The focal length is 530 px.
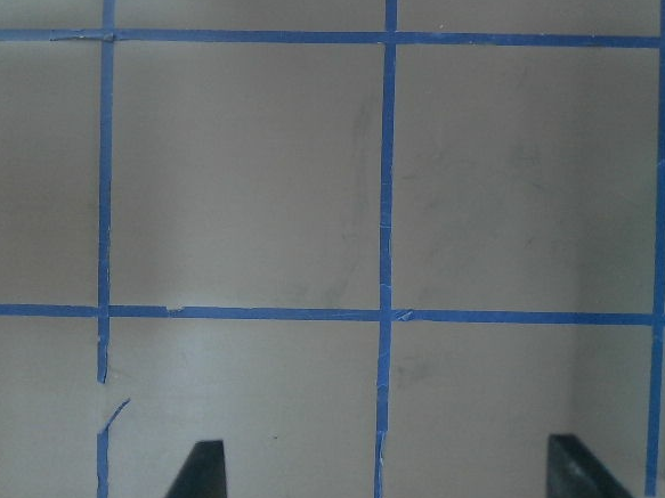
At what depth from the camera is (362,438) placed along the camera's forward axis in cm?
46.3

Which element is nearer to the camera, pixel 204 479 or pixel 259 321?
pixel 204 479

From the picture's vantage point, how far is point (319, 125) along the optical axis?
1.503 ft

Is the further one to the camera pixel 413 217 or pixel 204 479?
pixel 413 217

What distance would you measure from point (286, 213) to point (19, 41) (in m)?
0.274

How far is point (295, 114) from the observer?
458mm

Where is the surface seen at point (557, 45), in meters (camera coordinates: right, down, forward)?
(0.192, -0.174, 0.451)

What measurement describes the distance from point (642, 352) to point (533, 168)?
0.188 metres

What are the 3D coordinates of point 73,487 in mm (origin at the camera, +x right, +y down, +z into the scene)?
(-230, 212, 472)

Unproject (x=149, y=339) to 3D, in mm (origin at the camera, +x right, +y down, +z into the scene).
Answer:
(-160, 79, 467)

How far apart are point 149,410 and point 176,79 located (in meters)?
0.290

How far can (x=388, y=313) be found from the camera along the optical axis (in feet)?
1.509

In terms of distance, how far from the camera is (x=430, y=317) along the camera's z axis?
45.9cm

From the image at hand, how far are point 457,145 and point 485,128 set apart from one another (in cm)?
2.7

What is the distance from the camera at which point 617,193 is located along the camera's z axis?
452 mm

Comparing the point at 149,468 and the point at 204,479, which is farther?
the point at 149,468

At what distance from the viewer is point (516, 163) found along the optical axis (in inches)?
17.87

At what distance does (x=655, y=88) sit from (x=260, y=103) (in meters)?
0.338

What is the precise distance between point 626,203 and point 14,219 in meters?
0.531

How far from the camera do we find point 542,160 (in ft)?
1.487

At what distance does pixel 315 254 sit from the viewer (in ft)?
1.511
